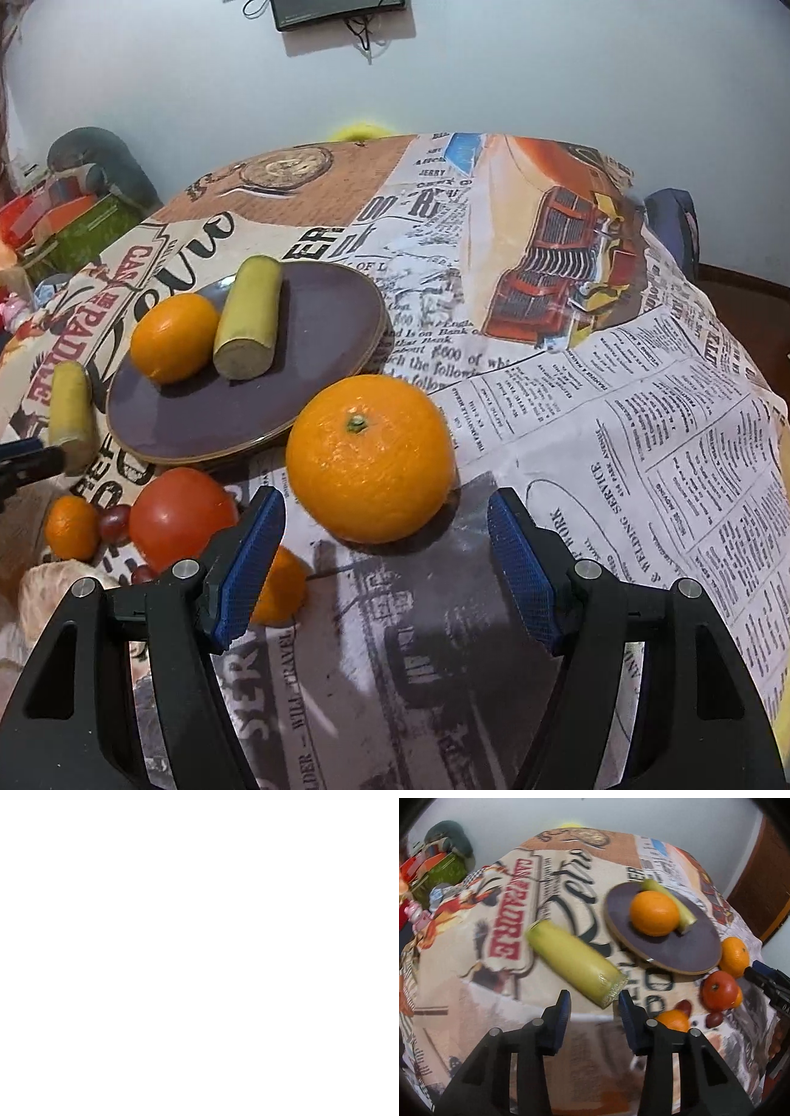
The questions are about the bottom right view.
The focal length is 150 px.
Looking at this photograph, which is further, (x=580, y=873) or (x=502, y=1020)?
(x=580, y=873)

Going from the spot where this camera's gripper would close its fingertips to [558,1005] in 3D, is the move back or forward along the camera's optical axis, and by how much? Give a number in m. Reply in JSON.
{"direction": "back", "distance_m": 0.036}

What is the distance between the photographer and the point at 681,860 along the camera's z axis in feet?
1.154

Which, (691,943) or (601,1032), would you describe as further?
(691,943)

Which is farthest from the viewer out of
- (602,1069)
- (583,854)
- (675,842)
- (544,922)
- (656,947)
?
(675,842)

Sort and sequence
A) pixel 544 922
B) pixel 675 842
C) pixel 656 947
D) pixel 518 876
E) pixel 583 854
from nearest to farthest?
1. pixel 544 922
2. pixel 656 947
3. pixel 518 876
4. pixel 583 854
5. pixel 675 842

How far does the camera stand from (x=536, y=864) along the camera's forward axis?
25.9 centimetres

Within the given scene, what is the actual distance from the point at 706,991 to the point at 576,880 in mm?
249

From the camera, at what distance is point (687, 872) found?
326mm

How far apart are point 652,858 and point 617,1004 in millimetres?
421

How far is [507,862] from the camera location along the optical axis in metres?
0.225

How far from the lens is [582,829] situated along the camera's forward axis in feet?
1.191

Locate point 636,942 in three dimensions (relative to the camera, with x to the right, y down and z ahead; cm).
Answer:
(4.6, -1.5, 16.2)

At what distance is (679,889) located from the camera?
0.275 m

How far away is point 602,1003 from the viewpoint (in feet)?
0.425

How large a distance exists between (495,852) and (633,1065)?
4.891 ft

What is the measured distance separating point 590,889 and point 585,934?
0.313ft

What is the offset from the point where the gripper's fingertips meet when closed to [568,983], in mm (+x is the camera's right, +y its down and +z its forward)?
(-25, -8, 14)

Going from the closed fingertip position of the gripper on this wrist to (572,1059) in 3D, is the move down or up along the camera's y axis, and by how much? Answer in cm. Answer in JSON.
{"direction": "down", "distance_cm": 5.4}

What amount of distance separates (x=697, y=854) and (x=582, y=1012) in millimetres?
1760

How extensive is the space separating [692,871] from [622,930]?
0.382 metres

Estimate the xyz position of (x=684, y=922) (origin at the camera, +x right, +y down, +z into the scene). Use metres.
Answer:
(0.120, -0.044, 0.172)

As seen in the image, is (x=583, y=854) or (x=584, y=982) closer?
(x=584, y=982)

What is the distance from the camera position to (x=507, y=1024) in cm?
10.7

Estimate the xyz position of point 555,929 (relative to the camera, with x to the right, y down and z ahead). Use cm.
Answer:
(-4.0, -2.6, 14.7)

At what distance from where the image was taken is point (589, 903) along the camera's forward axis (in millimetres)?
205

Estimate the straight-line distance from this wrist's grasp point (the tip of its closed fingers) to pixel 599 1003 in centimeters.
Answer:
1.0
